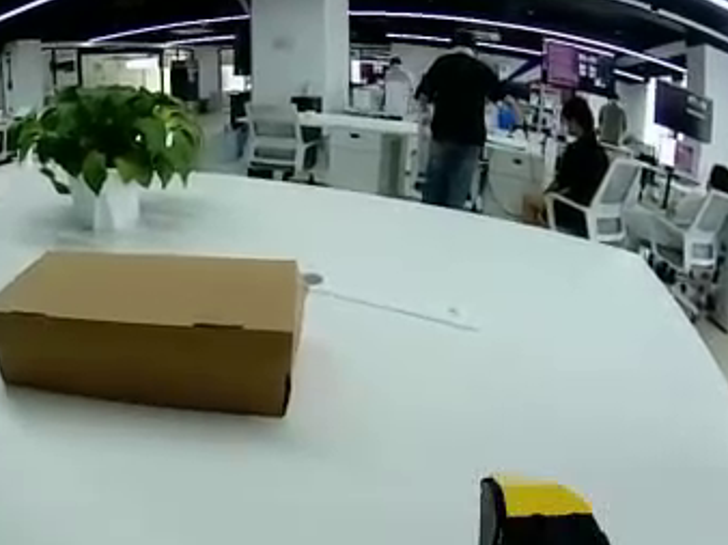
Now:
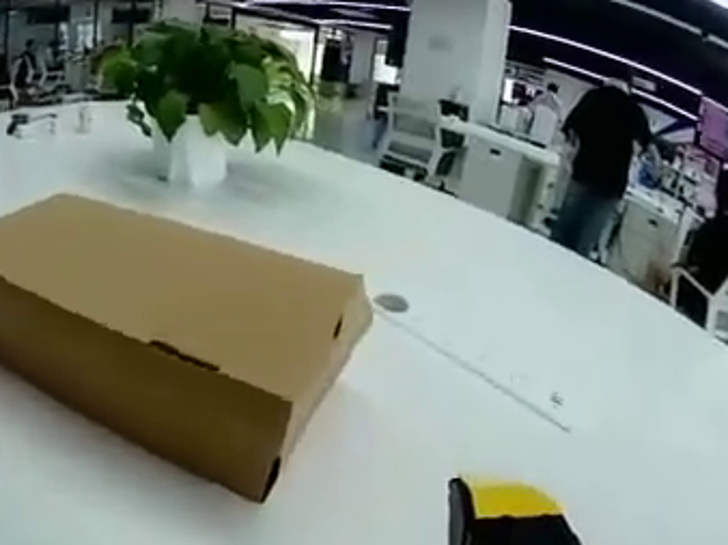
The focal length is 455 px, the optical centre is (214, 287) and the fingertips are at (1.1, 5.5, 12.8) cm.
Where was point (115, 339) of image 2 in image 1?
[164, 333]
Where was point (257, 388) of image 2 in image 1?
[271, 331]
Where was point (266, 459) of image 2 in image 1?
[281, 383]
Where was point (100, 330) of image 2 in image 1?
[151, 330]
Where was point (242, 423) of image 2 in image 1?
[263, 361]
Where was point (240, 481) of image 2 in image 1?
[265, 405]
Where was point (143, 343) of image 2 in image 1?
[188, 327]
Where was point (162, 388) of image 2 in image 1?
[197, 359]
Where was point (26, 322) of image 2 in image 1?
[71, 346]
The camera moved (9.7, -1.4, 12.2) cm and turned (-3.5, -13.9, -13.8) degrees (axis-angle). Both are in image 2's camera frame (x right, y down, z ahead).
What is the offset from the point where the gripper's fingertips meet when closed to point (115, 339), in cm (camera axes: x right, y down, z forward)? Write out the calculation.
In image 1: (164, 333)
Lens distortion: small
Without the rotation = (164, 333) rotated by (3.5, 13.9, 13.8) degrees = (268, 305)
Disparity in x = 268 - 115 = 153 px
Pixels from centre = 268 - 214 = 54 px
Depth = (focal length · move right - pixels from centre · move ahead) / disparity = (455 · 9.7 - 54 · 12.2) / 153 = (4413.5 - 658.8) / 153 = 3754.7 / 153 = 24.5 cm
Right of the camera ≈ -5.5 cm
Down from the camera ≈ 2.9 cm
From the fingertips = (right, down, depth) - fingertips = (-5.5, 2.9, 24.5) - (1.1, 5.5, 12.8) = (-6.6, -2.6, 11.7) cm
Between the fingers? no
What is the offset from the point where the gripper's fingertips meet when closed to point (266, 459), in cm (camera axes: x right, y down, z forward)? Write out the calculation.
In image 1: (281, 383)
Lens distortion: small
Without the rotation = (281, 383) rotated by (3.5, 13.9, 13.8) degrees = (374, 387)
Disparity in x = 374 - 266 = 108 px
Pixels from centre = 374 - 214 = 160 px
Depth = (focal length · move right - pixels from centre · move ahead) / disparity = (455 · 9.7 - 160 · 12.2) / 108 = (4413.5 - 1952) / 108 = 2461.5 / 108 = 22.8 cm
Right of the camera ≈ 2.7 cm
Down from the camera ≈ 9.2 cm
From the fingertips = (right, down, depth) - fingertips = (2.7, 9.2, 22.8) - (1.1, 5.5, 12.8) = (1.6, 3.7, 10.0) cm
Between the fingers? no
